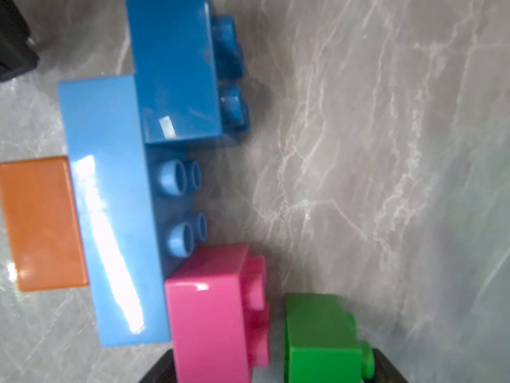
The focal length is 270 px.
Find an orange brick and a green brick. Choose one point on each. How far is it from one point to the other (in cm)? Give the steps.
Orange brick: pixel (40, 223), depth ≈ 7.1 cm
Green brick: pixel (319, 370), depth ≈ 7.3 cm
Difference in the image plane ≈ 8.1 cm
Depth difference = 7.3 − 7.1 = 0.2 cm
Distance = √(difference in the image plane² + depth difference²) = √(8.1² + 0.2²) = 8.1 cm
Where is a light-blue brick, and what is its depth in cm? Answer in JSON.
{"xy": [111, 209], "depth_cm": 6.9}
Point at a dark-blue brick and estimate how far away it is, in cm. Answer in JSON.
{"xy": [172, 65], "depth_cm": 6.5}
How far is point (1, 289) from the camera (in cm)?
10.5
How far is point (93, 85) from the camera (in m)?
0.066
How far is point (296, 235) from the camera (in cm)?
10.1
